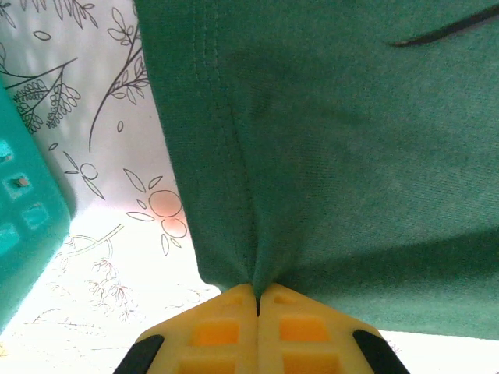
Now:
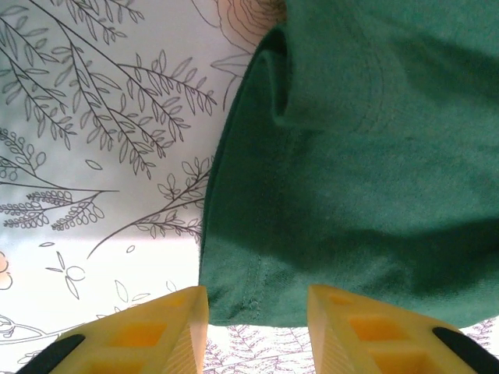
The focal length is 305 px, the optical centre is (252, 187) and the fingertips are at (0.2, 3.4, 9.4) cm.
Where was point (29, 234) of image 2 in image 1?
[36, 141]
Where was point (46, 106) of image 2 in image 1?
out of view
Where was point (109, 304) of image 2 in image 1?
[131, 198]
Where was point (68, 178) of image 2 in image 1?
[31, 62]
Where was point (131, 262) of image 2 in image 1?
[127, 142]
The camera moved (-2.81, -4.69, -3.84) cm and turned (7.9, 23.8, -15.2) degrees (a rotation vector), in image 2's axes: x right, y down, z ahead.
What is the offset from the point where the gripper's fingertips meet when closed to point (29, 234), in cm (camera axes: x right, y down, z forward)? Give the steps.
Same point in image 1: (36, 141)
Lens distortion: small
Corrected for the turn = (36, 141) rotated by (-7.9, -23.8, 15.2) degrees = (-209, 65)
Disparity in x = -209 - 29 = -238 px
Pixels from centre = -209 - 252 = -461 px
Depth = (focal length · move right - pixels from centre · move ahead) / disparity = (305 · (-2.81) - (-461) · (-3.84)) / (-238) = (-857.05 - 1770.24) / (-238) = -2627.29 / (-238) = 11.0 cm
Right of the camera = (x - centre x) · depth / focal length = (29 - 252) · 11.0 / 305 = -8.0 cm
Down from the camera = (y - centre y) · depth / focal length = (234 - 187) · 11.0 / 305 = 1.7 cm
Offset = (right, down, depth) - fingertips = (-8.0, 1.7, 11.0) - (0.2, 3.4, 9.4) = (-8.2, -1.7, 1.6) cm
Between the fingers? no
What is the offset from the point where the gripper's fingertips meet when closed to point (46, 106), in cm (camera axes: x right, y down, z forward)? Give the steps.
Same point in image 1: out of view, so can't triangulate
Depth ≈ 9.8 cm
Right of the camera = (x - centre x) · depth / focal length = (46 - 252) · 9.8 / 305 = -6.6 cm
Down from the camera = (y - centre y) · depth / focal length = (106 - 187) · 9.8 / 305 = -2.6 cm
Offset = (right, down, depth) - fingertips = (-6.6, -2.6, 9.8) - (0.2, 3.4, 9.4) = (-6.8, -6.0, 0.4) cm
Between the fingers? no
